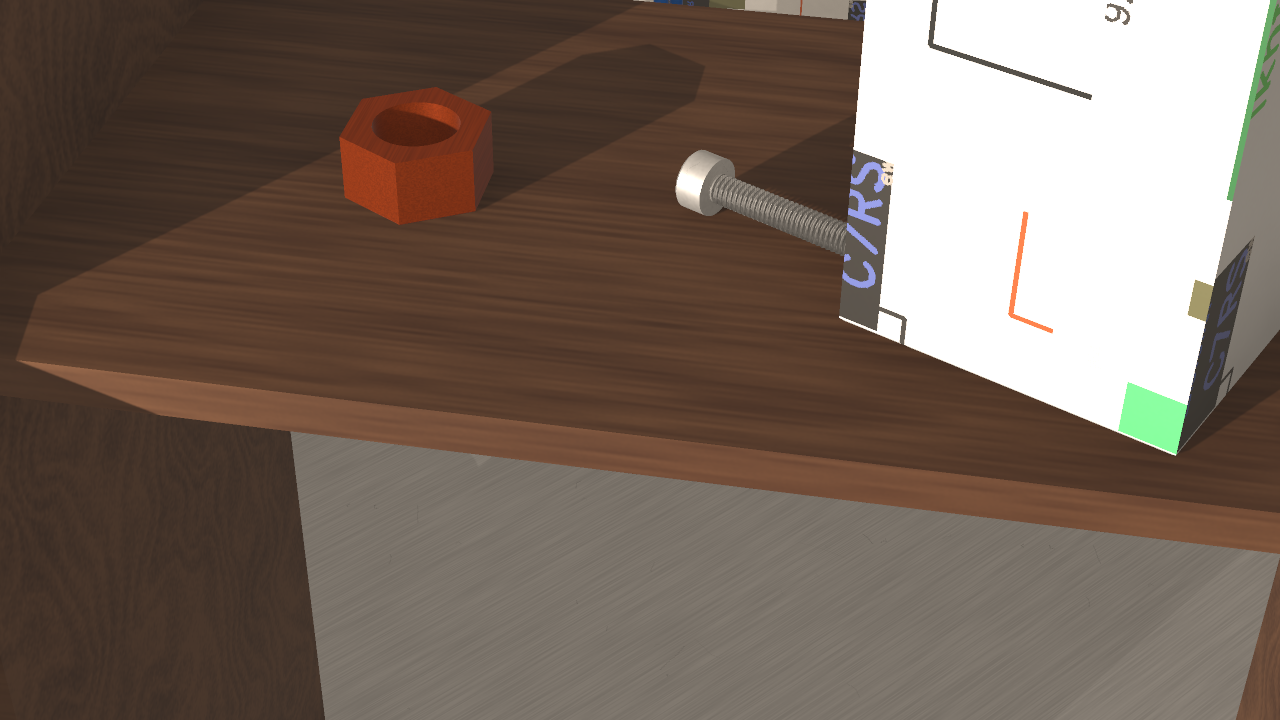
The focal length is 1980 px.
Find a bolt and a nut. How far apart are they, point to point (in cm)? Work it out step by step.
Bolt: pixel (721, 188), depth ≈ 36.9 cm
Nut: pixel (417, 170), depth ≈ 36.5 cm
Gap across the image ≈ 5.6 cm
Depth gap = 36.9 - 36.5 = 0.4 cm
Straight-line distance = √(gap across the image² + depth gap²) = √(5.6² + 0.4²) = 5.6 cm
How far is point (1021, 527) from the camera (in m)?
0.718
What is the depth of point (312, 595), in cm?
68.5
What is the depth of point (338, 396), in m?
0.328
